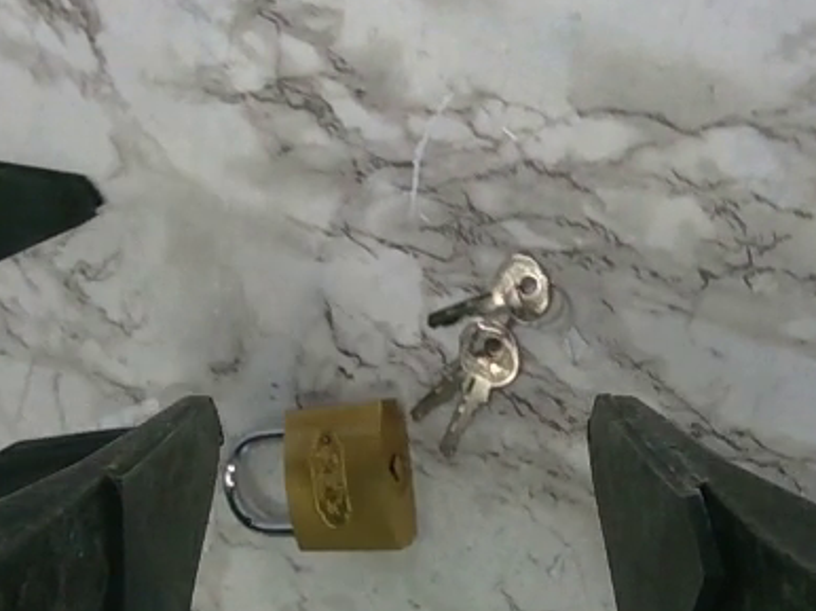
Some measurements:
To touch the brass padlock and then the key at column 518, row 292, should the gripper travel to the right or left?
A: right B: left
A
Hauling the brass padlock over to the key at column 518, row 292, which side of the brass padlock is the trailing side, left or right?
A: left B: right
A
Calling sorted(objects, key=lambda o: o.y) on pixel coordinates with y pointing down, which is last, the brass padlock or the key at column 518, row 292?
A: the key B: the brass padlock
B
